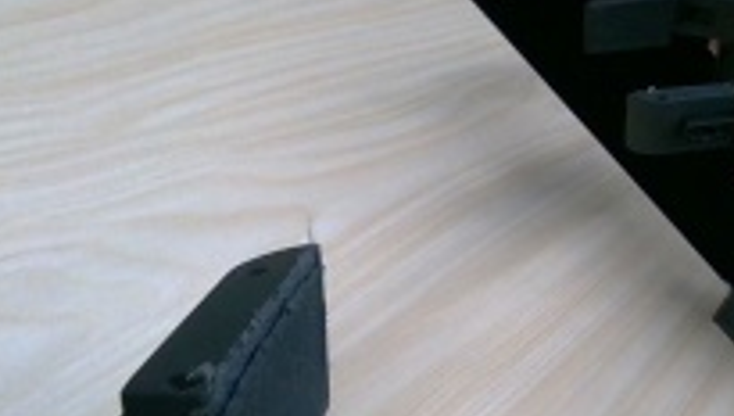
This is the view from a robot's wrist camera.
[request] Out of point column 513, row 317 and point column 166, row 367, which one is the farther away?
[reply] point column 513, row 317
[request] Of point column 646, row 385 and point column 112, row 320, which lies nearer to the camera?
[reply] point column 112, row 320
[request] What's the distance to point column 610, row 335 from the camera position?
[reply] ~339 millimetres
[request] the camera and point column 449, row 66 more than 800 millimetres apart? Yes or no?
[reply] no
